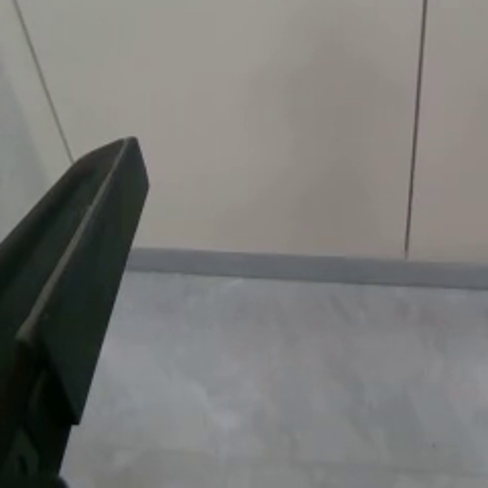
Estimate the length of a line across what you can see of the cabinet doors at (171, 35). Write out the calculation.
Physical size ≈ 40.2 cm
Endpoints: (31, 35), (417, 35)
Size in pixels = 417 − 31 = 386 px
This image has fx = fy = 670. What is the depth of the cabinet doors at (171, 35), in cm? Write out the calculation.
Distance from the camera = focal length × physical size ÷ size in pixels = 670 × 40.2 ÷ 386 = 69.8 cm
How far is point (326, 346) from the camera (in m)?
0.936
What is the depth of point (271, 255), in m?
0.978
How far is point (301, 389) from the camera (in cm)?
88.5
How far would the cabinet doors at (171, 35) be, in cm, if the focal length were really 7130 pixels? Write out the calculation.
Distance from the camera = focal length × physical size ÷ size in pixels = 7130 × 40.2 ÷ 386 = 742.6 cm
